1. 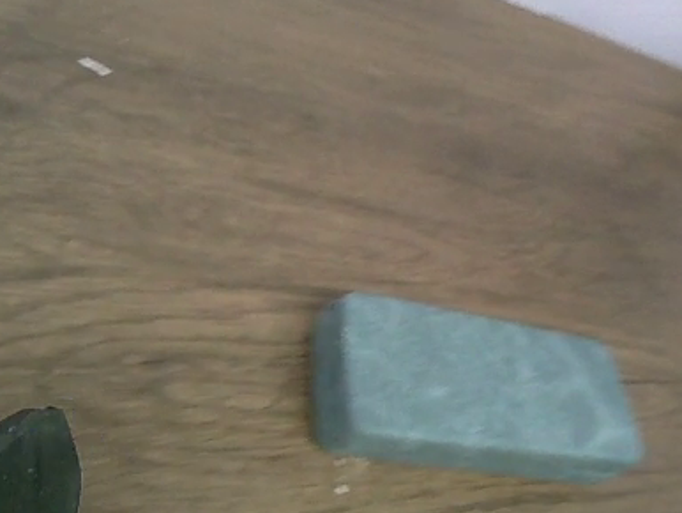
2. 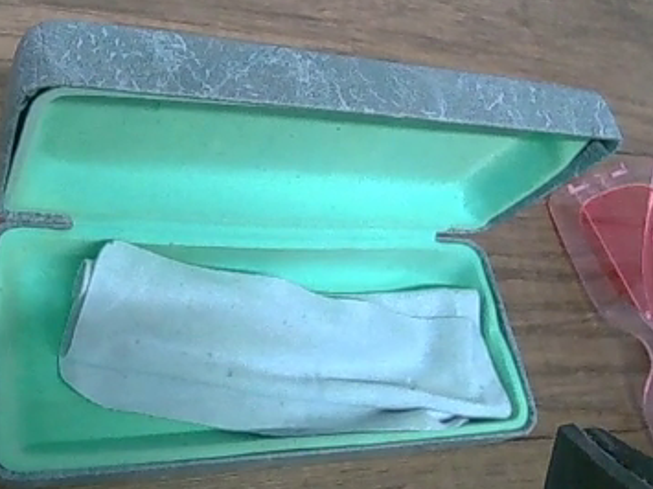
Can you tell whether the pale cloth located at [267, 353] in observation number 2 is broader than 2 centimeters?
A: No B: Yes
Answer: B
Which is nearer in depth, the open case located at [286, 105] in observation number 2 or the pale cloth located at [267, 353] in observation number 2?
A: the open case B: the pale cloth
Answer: A
